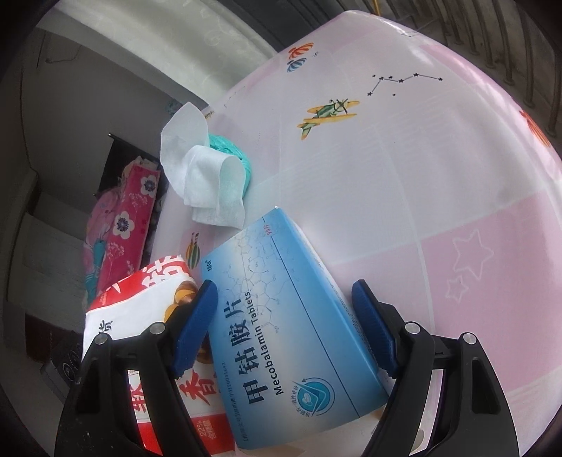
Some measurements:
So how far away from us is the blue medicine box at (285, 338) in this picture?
9.6 cm
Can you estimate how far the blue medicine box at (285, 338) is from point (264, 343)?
1.2 cm
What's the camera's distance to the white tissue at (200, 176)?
18.2 cm
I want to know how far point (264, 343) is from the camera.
9.8 cm
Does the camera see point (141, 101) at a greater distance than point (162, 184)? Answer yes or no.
no
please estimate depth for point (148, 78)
65.4 cm
